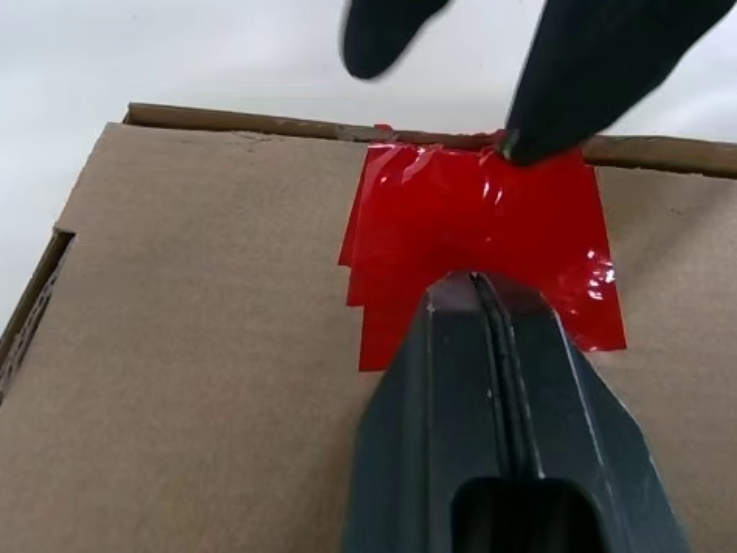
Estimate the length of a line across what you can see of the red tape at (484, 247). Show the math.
Real size: about 4.8 cm
Edges: (338, 260), (607, 237)
Size in pixels = sqrt((607 - 338)^2 + (260 - 237)^2) = 270 px
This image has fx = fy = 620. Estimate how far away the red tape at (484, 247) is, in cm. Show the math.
Distance from the camera = focal length * real size / size in pixels = 620 * 4.8 / 270 = 11.0 cm
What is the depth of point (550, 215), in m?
0.11
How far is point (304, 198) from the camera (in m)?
0.11
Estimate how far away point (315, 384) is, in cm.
9.2
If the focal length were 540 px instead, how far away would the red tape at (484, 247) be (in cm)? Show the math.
Distance from the camera = focal length * real size / size in pixels = 540 * 4.8 / 270 = 9.6 cm
